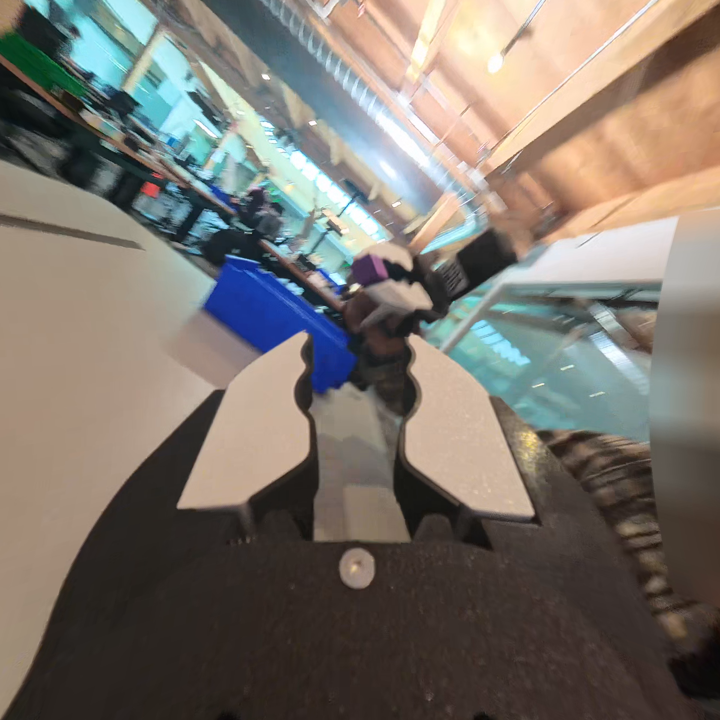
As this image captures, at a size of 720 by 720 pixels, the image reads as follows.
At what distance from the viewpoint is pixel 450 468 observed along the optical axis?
7.0 centimetres

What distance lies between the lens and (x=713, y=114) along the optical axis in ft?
6.841

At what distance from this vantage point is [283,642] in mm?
42

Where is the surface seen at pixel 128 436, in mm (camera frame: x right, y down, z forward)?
(-170, 56, 222)

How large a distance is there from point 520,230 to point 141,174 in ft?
13.747

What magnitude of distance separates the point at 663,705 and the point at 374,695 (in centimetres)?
3.9

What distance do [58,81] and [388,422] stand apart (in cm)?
236.5

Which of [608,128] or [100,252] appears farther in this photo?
[608,128]

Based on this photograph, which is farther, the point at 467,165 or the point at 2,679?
the point at 467,165

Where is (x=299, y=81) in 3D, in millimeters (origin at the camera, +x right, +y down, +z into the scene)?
(-729, -3351, 3635)

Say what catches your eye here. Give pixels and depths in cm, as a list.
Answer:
- purple cube [368, 269]: 24.3 cm

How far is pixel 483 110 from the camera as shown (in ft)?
11.070

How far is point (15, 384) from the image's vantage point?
0.196 metres

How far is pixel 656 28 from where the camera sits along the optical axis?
1.625 meters

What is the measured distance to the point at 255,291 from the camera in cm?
51.3

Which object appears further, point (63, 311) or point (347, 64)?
point (347, 64)

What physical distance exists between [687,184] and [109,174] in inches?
255.48

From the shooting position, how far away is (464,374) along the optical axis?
0.337 feet
